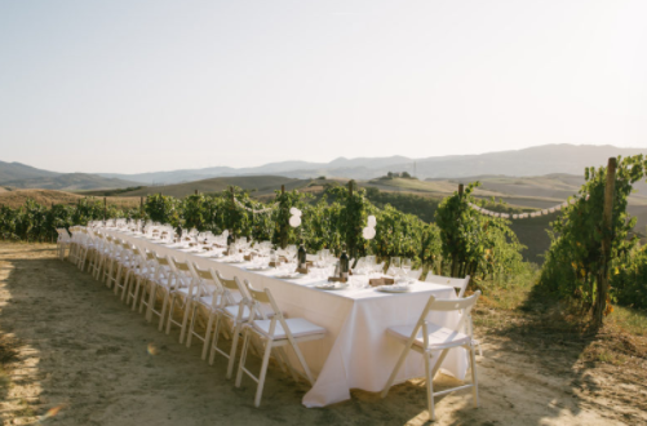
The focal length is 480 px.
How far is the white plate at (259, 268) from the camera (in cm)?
470.3
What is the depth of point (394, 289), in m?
3.543
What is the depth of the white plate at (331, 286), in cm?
361.6
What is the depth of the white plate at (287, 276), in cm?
418.0
